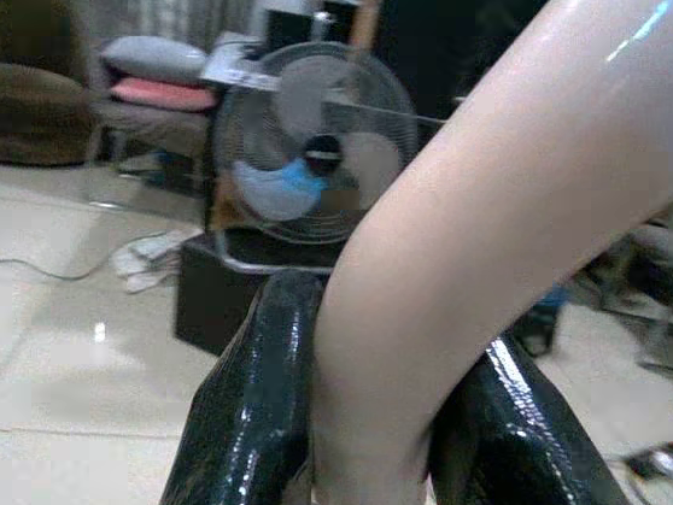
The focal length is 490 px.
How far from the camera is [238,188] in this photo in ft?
3.34

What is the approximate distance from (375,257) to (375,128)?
38.06 inches

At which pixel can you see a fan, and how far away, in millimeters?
[310, 157], 975 millimeters

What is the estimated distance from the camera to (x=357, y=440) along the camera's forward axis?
0.07 meters

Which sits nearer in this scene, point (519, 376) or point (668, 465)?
point (519, 376)

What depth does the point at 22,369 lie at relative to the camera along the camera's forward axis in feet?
3.34

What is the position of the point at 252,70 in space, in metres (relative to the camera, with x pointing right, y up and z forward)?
(-0.164, 0.354, 0.939)

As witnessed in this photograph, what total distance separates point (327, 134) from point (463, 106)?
943 mm

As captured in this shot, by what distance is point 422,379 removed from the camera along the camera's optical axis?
0.210ft

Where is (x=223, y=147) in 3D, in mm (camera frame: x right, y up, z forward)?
(-232, 215, 992)

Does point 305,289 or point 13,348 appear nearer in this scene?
point 305,289

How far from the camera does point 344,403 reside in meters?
0.07

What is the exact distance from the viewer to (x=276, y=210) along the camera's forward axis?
1.03 meters

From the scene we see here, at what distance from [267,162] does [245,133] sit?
0.236 feet

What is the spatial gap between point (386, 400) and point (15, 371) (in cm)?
118.9

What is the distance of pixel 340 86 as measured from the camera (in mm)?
967

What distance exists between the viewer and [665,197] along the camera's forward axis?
0.07 m
